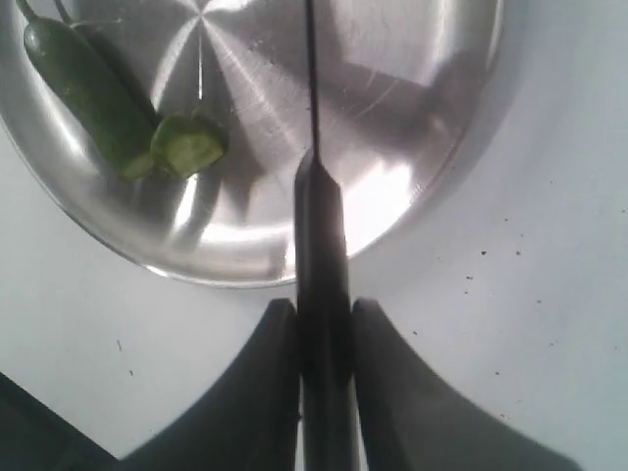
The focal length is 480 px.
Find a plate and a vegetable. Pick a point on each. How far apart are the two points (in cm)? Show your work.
Plate: at (404, 64), depth ≈ 19.7 cm
Vegetable: at (73, 69), depth ≈ 22.6 cm
Offset in the image plane ≈ 14.9 cm
Depth offset = 22.6 - 19.7 = 2.9 cm
Straight-line distance = √(offset in the image plane² + depth offset²) = √(14.9² + 2.9²) = 15.2 cm
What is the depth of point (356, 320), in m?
0.104
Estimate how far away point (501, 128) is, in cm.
19.2
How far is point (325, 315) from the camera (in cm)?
10.8
